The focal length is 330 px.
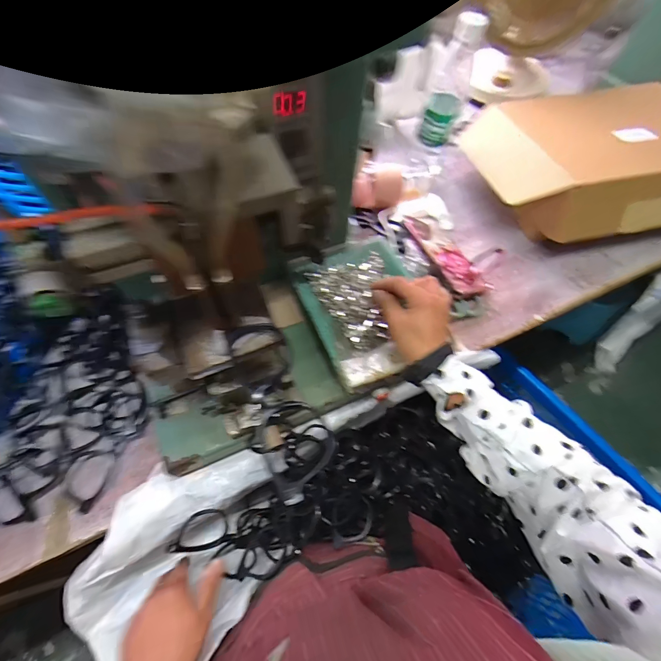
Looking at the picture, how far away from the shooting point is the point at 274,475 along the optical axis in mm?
396

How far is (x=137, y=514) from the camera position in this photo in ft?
1.156

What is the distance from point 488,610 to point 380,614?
0.068 metres

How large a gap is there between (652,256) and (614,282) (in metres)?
0.116

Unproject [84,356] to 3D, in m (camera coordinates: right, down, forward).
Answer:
(-0.318, 0.033, 0.426)

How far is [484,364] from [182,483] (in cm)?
43.2

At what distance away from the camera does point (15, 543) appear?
1.152 ft

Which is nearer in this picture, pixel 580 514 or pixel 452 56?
pixel 580 514

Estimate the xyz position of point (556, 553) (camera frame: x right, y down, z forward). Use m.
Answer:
(0.185, 0.182, 0.274)

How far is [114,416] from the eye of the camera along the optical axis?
1.343 feet

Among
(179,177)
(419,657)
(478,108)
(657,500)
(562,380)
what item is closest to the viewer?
(179,177)

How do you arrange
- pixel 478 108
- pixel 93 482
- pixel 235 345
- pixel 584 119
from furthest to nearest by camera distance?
pixel 584 119 → pixel 478 108 → pixel 93 482 → pixel 235 345

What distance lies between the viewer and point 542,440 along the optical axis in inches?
11.94

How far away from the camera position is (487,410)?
325 mm

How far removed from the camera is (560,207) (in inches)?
20.53

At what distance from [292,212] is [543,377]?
1.412 metres

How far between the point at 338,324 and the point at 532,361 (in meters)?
1.187

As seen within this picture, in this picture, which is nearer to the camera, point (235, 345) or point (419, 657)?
point (419, 657)

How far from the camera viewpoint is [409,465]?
0.615 meters

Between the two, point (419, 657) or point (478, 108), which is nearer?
point (419, 657)

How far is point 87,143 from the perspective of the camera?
0.345 ft

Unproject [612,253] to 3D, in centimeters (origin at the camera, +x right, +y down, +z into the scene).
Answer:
(47.4, -13.0, 56.9)

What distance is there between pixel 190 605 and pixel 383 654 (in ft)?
0.772
